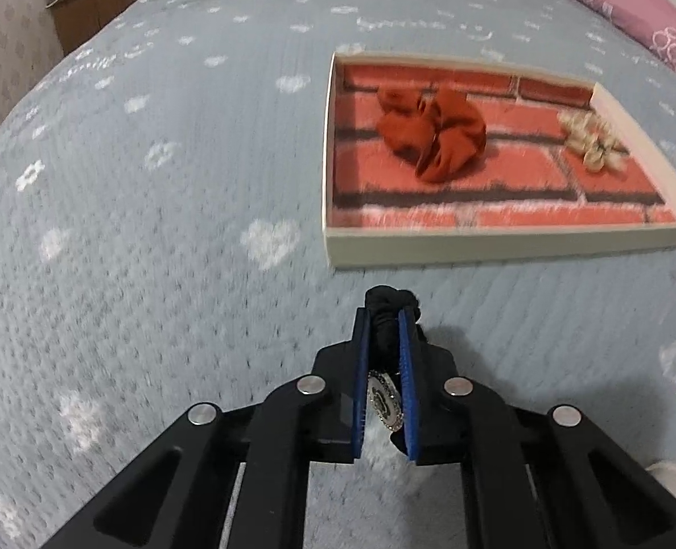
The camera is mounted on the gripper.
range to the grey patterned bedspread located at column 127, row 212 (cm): 25
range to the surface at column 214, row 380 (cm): 18
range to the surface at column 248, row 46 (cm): 42
